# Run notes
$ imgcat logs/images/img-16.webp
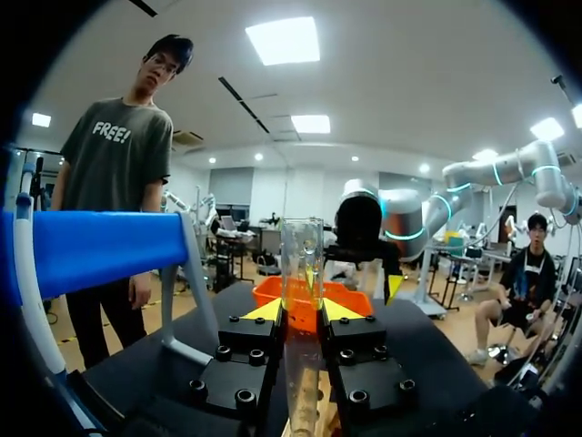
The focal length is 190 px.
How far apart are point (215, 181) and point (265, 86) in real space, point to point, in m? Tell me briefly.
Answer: That's roughly 4.46 m.
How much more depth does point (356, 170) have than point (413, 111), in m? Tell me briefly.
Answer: I'd say 3.10 m.
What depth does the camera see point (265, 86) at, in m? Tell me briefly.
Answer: The camera is 1.87 m from point (265, 86).
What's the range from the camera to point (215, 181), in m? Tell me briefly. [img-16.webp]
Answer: Somewhere near 5.68 m.
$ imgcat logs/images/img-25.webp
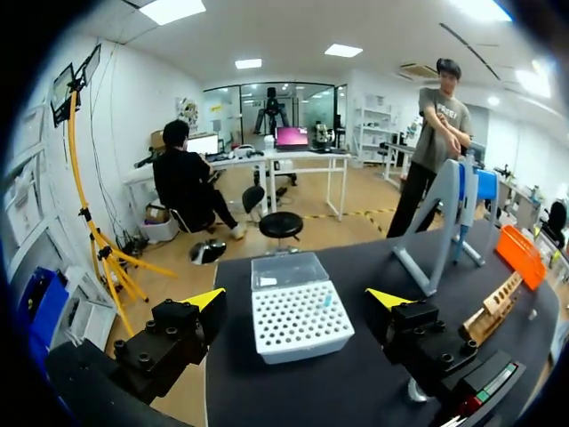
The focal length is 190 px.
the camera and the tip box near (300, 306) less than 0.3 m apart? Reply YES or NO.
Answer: YES
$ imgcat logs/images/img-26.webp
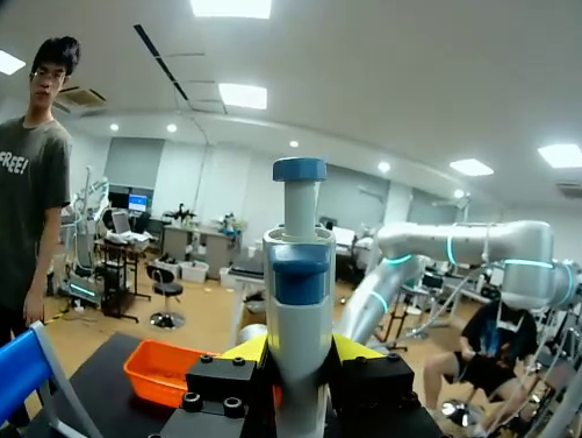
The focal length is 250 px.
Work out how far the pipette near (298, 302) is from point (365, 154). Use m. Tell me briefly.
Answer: Roughly 4.47 m.
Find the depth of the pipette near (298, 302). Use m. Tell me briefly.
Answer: The depth is 0.08 m.
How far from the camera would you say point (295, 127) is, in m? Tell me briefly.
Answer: It's roughly 3.67 m from the lens.
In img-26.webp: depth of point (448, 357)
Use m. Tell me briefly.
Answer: Close to 1.21 m.
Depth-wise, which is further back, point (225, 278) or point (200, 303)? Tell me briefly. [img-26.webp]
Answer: Point (225, 278) is farther.
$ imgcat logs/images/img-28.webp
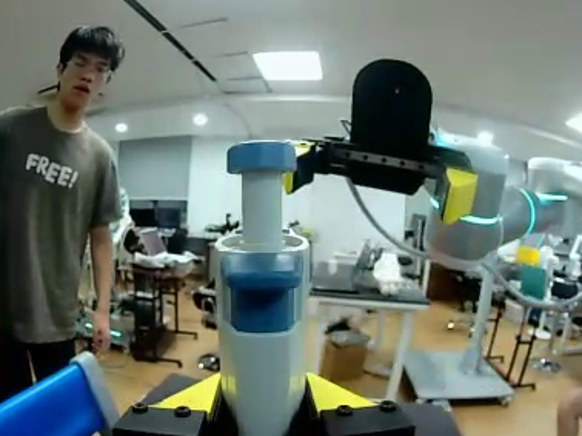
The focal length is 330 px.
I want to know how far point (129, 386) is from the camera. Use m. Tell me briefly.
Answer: 1.76 m.
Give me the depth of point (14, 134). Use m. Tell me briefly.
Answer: Approximately 0.52 m.
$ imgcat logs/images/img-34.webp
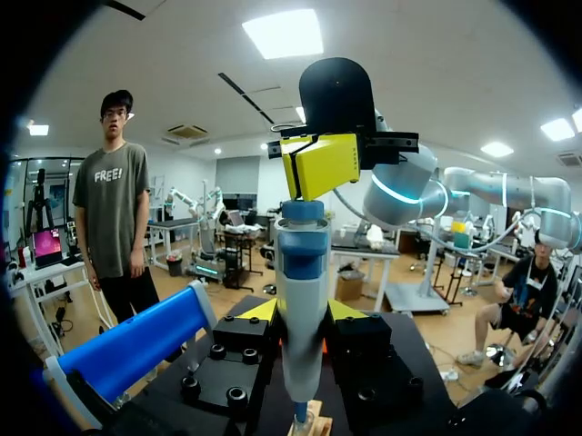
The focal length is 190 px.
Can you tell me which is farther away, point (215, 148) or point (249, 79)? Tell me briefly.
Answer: Point (215, 148) sits farther back.
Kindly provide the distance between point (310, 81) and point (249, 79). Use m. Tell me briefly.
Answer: About 2.33 m.
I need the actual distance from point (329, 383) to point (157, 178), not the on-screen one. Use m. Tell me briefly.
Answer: 5.23 m
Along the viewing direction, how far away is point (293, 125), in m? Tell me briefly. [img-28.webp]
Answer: Close to 4.91 m.
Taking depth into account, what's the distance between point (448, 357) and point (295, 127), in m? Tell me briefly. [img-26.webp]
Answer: Somewhere around 3.52 m.
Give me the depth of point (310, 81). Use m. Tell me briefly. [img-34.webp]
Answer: Estimated at 0.14 m.
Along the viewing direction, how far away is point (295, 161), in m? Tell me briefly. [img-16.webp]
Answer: The depth is 4.91 m.
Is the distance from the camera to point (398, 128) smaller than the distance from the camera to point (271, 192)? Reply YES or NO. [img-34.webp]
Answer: YES
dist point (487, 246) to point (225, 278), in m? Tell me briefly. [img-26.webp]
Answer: Roughly 3.46 m in a straight line.
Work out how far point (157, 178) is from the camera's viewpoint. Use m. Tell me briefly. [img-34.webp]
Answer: Somewhere near 3.76 m.
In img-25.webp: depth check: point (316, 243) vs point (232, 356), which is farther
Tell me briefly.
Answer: It's point (316, 243).
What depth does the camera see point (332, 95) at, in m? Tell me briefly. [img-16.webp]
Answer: 2.03 m.
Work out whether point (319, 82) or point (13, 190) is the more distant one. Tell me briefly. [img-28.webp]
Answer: Point (319, 82) is further away.
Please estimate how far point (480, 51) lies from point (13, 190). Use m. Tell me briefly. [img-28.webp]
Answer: The distance is about 3.03 m.
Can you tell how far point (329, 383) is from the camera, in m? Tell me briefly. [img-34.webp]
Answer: Its depth is about 0.34 m.
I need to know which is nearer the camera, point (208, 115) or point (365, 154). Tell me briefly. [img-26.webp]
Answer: Pretty sure it's point (208, 115).
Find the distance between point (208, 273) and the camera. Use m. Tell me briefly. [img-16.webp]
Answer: 2.28 m from the camera.
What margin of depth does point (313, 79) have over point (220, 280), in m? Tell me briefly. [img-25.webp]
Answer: It's 3.99 m deeper.
